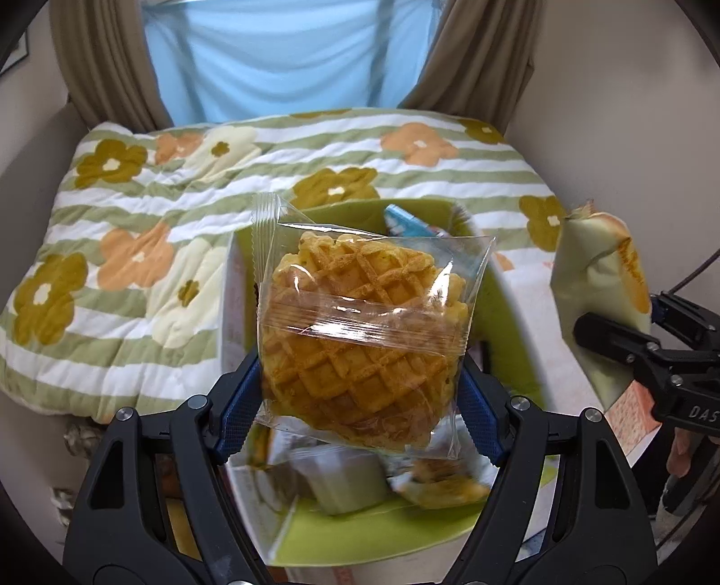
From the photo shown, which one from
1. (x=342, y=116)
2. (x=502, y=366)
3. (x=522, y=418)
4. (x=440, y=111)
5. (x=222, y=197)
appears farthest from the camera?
(x=440, y=111)

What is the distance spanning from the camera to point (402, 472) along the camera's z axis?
0.562ft

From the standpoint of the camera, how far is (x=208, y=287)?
1.846ft

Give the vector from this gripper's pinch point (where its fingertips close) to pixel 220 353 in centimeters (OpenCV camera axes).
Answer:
(-11.6, 2.7, 7.2)

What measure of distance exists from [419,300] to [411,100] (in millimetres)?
1359

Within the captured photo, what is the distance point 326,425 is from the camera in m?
0.099

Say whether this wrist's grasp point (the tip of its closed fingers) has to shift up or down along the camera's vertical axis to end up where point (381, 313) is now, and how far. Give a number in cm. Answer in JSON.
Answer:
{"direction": "up", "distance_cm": 2.2}

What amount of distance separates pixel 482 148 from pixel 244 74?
1152mm

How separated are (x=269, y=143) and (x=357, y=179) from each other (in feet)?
1.197

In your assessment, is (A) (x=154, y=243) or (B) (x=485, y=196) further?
(B) (x=485, y=196)

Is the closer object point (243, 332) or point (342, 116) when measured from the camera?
point (243, 332)

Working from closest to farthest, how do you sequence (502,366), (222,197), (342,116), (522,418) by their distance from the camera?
(522,418) < (502,366) < (222,197) < (342,116)

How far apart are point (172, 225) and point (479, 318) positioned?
79.0 centimetres

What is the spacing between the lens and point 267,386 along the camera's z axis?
0.330ft

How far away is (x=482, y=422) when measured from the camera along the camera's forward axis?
8.2 cm

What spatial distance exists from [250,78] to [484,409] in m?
1.460

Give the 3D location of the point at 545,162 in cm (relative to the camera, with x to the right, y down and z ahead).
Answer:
(86.9, -55.3, 99.4)

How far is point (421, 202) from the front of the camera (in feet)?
0.993

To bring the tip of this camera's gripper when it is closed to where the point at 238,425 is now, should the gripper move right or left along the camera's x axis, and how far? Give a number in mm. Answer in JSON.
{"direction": "left", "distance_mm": 41}

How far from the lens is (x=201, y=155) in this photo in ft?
2.538

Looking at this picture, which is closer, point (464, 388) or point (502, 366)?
point (464, 388)

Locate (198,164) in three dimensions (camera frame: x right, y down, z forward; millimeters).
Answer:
(-553, -394, 763)

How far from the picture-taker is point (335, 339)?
97mm

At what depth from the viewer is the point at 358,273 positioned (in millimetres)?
103

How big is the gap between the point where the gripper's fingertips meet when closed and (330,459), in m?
0.139

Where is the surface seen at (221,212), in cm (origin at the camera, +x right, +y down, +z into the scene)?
(-39.1, -19.1, 69.1)

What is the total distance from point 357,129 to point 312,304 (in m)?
1.030
